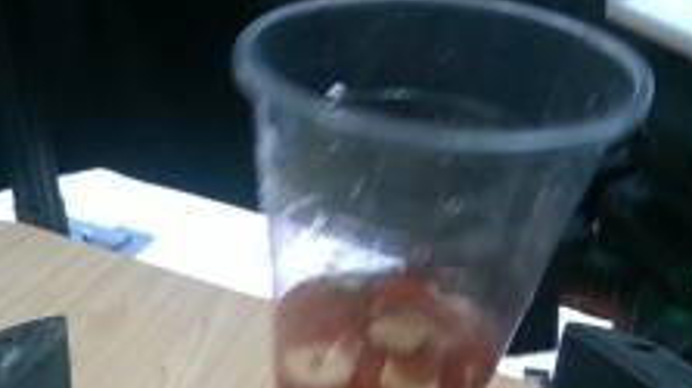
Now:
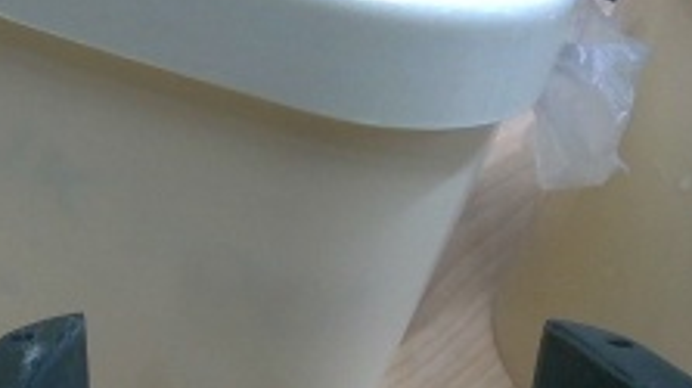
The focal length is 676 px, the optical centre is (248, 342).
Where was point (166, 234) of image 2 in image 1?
out of view
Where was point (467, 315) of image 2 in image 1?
out of view
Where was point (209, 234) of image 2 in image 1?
out of view
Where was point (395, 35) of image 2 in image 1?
out of view
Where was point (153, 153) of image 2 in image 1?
out of view
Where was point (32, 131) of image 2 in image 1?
out of view
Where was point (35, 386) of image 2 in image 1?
on the gripper
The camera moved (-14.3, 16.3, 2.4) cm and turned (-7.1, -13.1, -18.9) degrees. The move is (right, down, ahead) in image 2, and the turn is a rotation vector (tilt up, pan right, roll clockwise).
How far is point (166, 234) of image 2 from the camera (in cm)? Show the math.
In image 1: out of view, so can't triangulate
Depth ≈ 12.3 cm
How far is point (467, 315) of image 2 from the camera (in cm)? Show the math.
In image 1: out of view, so can't triangulate
Depth ≈ 25.9 cm
